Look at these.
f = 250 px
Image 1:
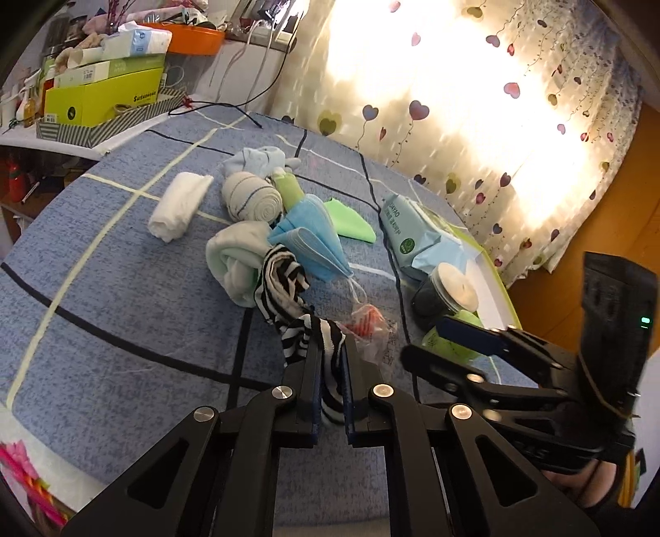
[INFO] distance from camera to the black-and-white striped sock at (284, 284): 156 mm
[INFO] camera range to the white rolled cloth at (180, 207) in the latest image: 196 mm
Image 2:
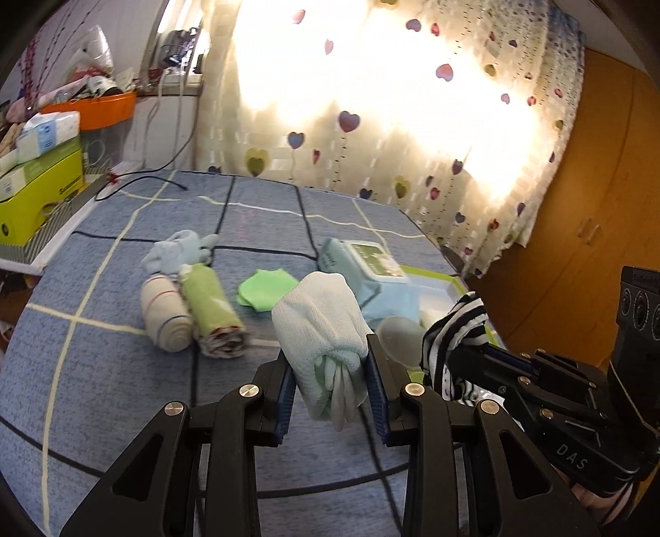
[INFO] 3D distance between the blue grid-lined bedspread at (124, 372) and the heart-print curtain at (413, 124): 854 mm
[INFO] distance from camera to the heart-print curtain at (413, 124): 639 mm
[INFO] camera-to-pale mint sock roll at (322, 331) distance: 99 mm
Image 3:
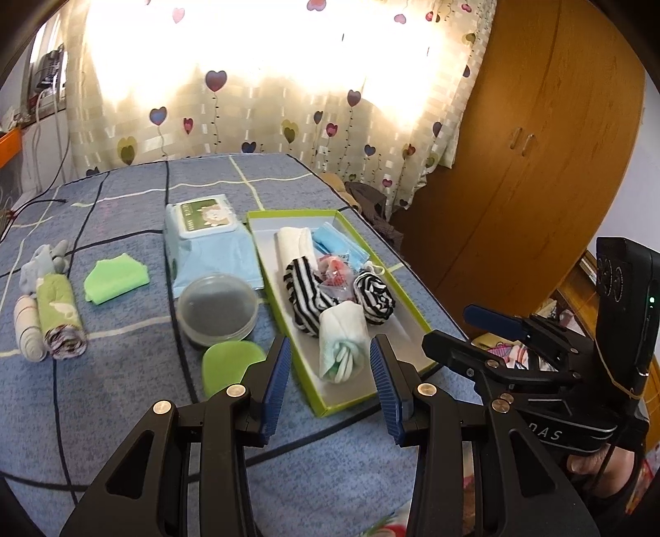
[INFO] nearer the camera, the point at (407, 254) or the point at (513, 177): The point at (513, 177)
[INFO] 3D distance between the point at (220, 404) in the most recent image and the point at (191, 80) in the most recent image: 720 mm
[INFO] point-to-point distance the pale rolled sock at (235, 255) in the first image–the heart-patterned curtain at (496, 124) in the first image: 891 mm
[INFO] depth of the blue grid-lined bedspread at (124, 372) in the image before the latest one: 171 mm
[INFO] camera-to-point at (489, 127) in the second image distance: 676 mm
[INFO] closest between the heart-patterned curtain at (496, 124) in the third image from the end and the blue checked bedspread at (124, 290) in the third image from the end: The blue checked bedspread
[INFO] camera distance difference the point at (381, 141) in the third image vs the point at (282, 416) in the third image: 665 mm
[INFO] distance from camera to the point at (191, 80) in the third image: 426 mm
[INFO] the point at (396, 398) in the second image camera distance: 73 mm
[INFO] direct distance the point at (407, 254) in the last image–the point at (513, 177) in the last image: 627 mm
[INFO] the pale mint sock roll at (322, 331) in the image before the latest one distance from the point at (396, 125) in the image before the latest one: 728 mm
